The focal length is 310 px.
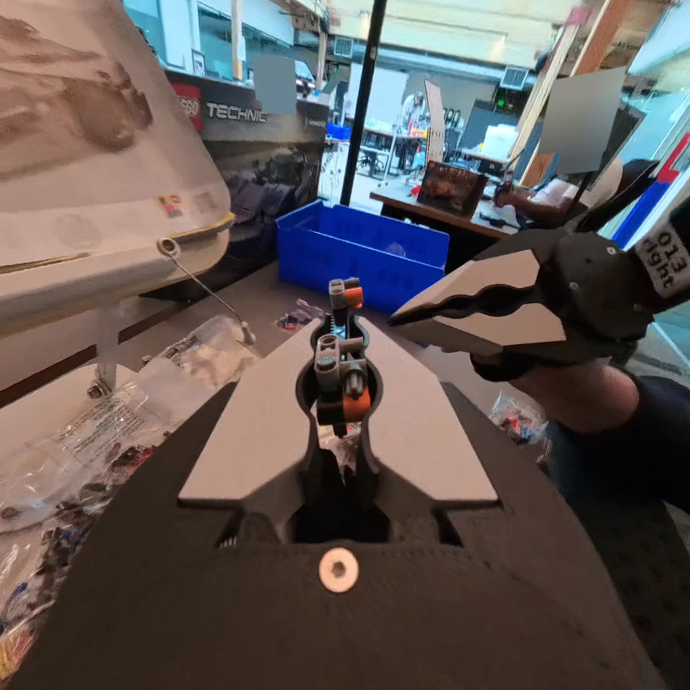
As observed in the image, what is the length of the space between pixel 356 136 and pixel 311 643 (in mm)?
1660

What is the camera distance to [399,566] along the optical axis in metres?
0.05

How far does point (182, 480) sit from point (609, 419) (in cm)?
38.0

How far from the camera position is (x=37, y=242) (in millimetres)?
148

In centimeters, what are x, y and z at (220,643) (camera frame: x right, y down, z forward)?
(-1.7, 4.0, 4.1)

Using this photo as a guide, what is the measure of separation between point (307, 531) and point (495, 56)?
722.0 centimetres

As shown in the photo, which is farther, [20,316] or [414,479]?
[20,316]

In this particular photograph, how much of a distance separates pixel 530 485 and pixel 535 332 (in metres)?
0.14

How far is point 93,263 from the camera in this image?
156mm

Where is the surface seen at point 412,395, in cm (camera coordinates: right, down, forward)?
(1.9, 1.5, 8.9)

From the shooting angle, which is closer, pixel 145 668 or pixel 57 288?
pixel 145 668

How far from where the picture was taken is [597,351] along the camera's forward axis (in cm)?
18.6

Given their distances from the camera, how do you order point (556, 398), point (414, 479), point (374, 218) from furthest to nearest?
point (374, 218) > point (556, 398) > point (414, 479)

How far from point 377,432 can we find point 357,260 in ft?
1.48

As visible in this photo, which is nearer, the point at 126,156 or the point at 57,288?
the point at 57,288

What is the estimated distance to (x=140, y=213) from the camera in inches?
7.47

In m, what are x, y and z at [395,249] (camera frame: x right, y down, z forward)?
(0.105, -0.194, 0.649)

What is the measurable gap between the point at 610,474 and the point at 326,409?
37.8 centimetres

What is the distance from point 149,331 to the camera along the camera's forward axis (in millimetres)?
390

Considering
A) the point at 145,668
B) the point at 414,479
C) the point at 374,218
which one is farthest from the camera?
the point at 374,218

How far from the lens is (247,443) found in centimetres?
7.4

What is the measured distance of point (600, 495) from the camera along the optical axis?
296mm

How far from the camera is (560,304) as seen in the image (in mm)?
198
